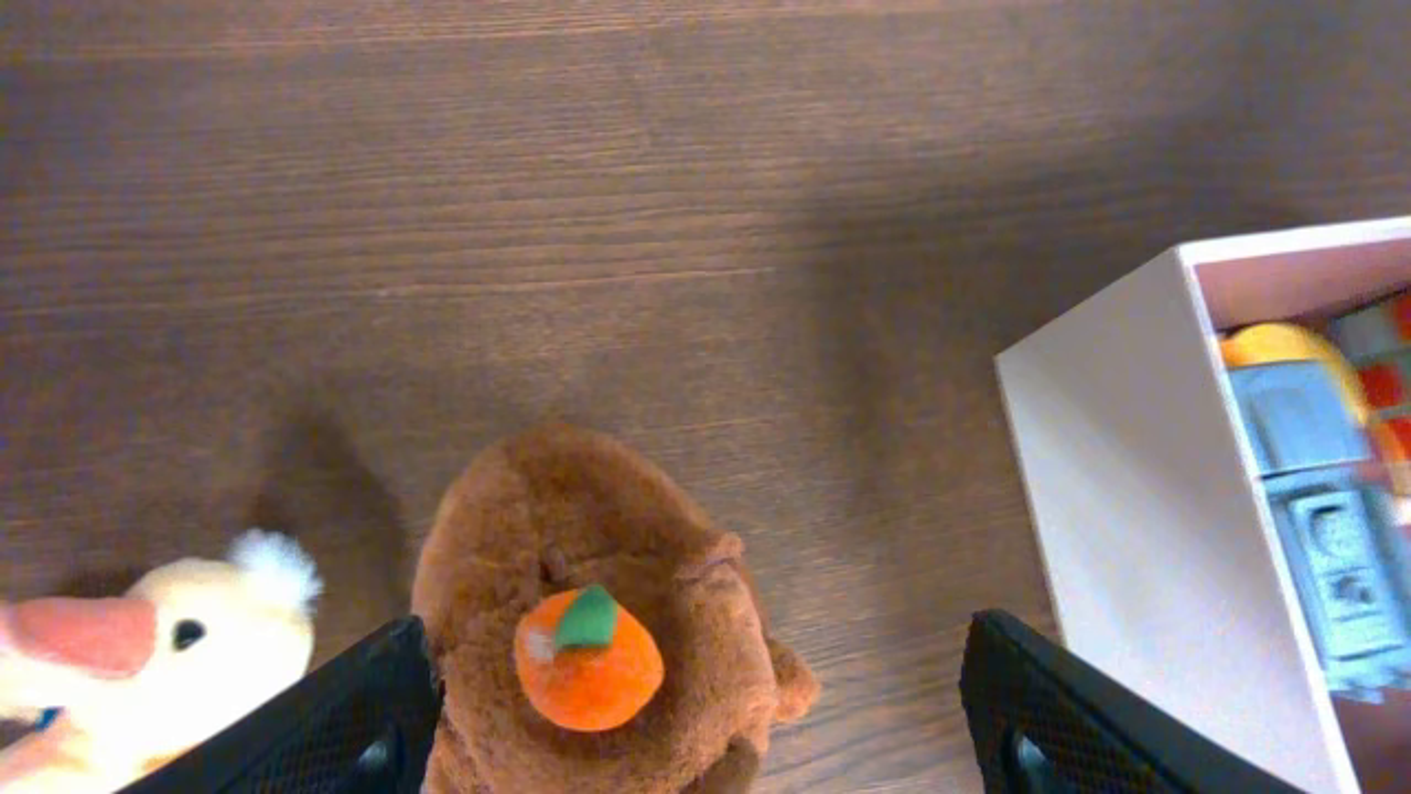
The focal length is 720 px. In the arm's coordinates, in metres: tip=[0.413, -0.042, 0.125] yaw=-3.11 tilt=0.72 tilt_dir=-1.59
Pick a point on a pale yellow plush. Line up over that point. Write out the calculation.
Pale yellow plush: pixel (148, 680)
Where the gripper would land: (691, 636)
Error right in the image: about -0.127 m
Error up in the image: about -0.015 m
Image right, in the arm's axes = (cos(yaw), sin(yaw)) = (cos(-3.11), sin(-3.11)) = (-1.000, -0.032)
Image up, in the arm's axes = (-sin(yaw), cos(yaw)) = (0.032, -1.000)
Move = error right * image right + error up * image up = -0.127 * (-1.000, -0.032) + (-0.015) * (0.032, -1.000) = (0.127, 0.019) m
Goal = tip + move = (0.413, -0.042) + (0.127, 0.019) = (0.540, -0.023) m
Distance to move = sqrt(0.127^2 + 0.019^2) = 0.128 m
Lined up to begin with (within 0.02 m)? 0.128 >= 0.02, so no
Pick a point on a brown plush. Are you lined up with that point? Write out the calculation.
Brown plush: pixel (565, 517)
Where the gripper would land: (691, 636)
Error right in the image: about -0.025 m
Error up in the image: about 0.022 m
Image right, in the arm's axes = (cos(yaw), sin(yaw)) = (cos(-3.11), sin(-3.11)) = (-1.000, -0.032)
Image up, in the arm's axes = (-sin(yaw), cos(yaw)) = (0.032, -1.000)
Move = error right * image right + error up * image up = -0.025 * (-1.000, -0.032) + 0.022 * (0.032, -1.000) = (0.026, -0.021) m
Goal = tip + move = (0.413, -0.042) + (0.026, -0.021) = (0.439, -0.063) m
Distance to move = sqrt(0.026^2 + (-0.021)^2) = 0.033 m
Lined up (within 0.02 m)? 0.033 >= 0.02, so no
